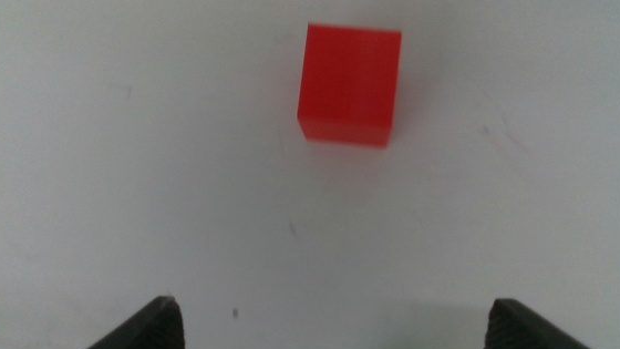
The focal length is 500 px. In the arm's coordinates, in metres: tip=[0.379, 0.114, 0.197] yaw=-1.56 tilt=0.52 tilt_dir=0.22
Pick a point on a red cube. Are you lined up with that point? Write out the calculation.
Red cube: at (352, 54)
Going straight down, the gripper lands at: (354, 297)
Gap right in the image ≈ 0.002 m
Gap up in the image ≈ 0.123 m
Image right, in the arm's axes = (cos(yaw), sin(yaw)) = (cos(-1.56), sin(-1.56)) = (0.011, -1.000)
Image up, in the arm's axes = (-sin(yaw), cos(yaw)) = (1.000, 0.011)
Move = gap right * image right + gap up * image up = 0.002 * (0.011, -1.000) + 0.123 * (1.000, 0.011) = (0.123, -0.001) m
New position = tip + move = (0.379, 0.114) + (0.123, -0.001) = (0.502, 0.113) m
Distance to move = sqrt(0.123^2 + (-0.001)^2) = 0.123 m
Lined up (within 0.02 m)? 0.123 >= 0.02, so no
